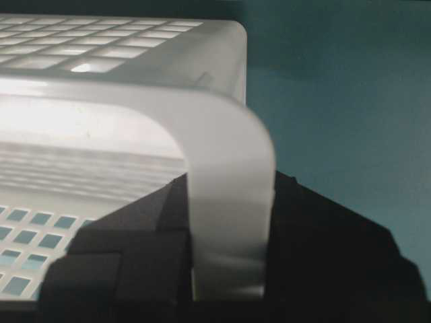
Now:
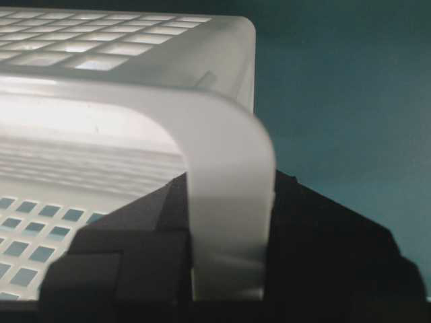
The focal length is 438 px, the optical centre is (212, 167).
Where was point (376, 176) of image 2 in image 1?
[384, 198]
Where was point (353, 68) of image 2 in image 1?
[360, 82]
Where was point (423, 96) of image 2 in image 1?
out of view
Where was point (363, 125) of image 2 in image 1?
[370, 143]
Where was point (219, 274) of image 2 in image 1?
moved
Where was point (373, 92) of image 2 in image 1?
[381, 108]
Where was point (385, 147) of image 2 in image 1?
[394, 167]
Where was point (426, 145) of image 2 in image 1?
out of view
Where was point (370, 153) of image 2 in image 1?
[378, 173]
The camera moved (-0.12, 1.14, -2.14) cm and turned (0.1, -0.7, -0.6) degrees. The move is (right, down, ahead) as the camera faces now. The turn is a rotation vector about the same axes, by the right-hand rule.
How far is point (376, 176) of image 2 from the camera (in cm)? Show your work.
Match in image 1: (384, 198)
Lens distortion: small
With the camera's turn undone = (384, 198) rotated by (-0.1, 0.7, 0.6) degrees = (390, 201)
Parallax in y = 201 − 176 = 25 px
Pixels from centre = 201 − 167 = 34 px
Depth = (focal length × move down − pixels from centre × move ahead) / parallax = (438 × 1.14 − 34 × (-2.14)) / 25 = (499.32 − (-72.76)) / 25 = 572.08 / 25 = 22.9 cm
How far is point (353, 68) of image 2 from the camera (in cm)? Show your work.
Match in image 1: (360, 82)
Lens distortion: small
With the camera's turn undone = (360, 82) rotated by (-0.1, 0.7, 0.6) degrees = (367, 84)
Parallax in y = 84 − 68 = 16 px
Pixels from centre = 84 − 167 = -83 px
Depth = (focal length × move down − pixels from centre × move ahead) / parallax = (438 × 1.14 − (-83) × (-2.14)) / 16 = (499.32 − 177.62) / 16 = 321.7 / 16 = 20.1 cm
